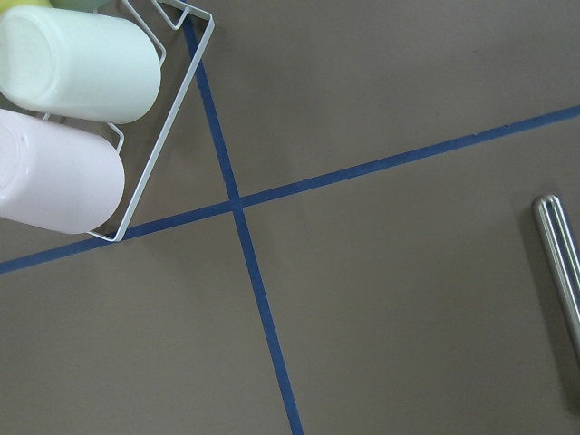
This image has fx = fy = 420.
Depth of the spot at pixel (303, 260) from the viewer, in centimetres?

38.6

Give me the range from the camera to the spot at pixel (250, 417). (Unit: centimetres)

37.7

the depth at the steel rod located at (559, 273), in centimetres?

37.9

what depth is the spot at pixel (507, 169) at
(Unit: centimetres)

39.4

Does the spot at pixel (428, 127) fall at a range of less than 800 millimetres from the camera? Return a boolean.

true

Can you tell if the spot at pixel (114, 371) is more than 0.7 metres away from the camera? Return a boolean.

false

